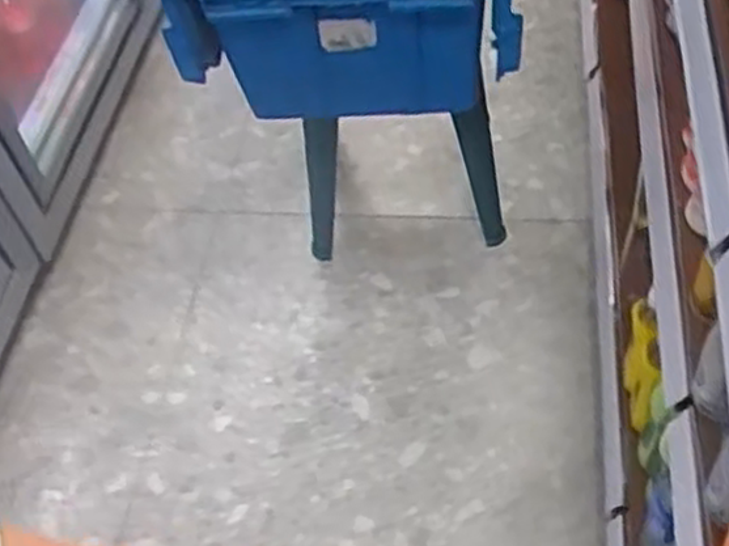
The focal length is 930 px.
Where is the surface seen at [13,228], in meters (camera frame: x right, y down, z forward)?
(-0.582, -0.077, 1.609)

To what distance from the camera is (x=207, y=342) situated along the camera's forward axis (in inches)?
65.24

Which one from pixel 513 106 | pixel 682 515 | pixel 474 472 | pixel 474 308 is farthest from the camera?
pixel 513 106

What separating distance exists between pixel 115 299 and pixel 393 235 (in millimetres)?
518

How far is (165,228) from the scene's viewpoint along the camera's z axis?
186.0 cm

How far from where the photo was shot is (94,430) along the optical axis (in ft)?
5.066

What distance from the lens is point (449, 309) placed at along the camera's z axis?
5.404 ft

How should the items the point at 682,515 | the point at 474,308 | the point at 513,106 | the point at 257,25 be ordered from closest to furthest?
1. the point at 682,515
2. the point at 257,25
3. the point at 474,308
4. the point at 513,106

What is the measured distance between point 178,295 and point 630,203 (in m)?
0.832

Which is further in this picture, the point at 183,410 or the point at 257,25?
the point at 183,410

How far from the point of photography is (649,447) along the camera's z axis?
123.1 cm

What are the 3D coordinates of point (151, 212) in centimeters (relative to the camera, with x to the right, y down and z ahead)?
(-41.9, -12.1, 188.0)

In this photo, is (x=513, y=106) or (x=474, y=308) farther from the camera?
(x=513, y=106)

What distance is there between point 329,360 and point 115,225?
0.538m

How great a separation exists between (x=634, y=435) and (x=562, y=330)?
12.45 inches

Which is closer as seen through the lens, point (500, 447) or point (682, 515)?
point (682, 515)

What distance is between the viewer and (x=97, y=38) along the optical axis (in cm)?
207.0

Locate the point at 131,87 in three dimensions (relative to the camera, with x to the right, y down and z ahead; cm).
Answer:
(-49.6, -40.0, 202.2)

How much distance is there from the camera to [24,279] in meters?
1.641

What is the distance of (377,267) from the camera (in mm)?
1707

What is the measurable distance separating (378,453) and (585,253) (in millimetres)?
507

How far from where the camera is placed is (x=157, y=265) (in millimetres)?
1812

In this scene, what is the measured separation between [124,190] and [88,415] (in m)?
0.520
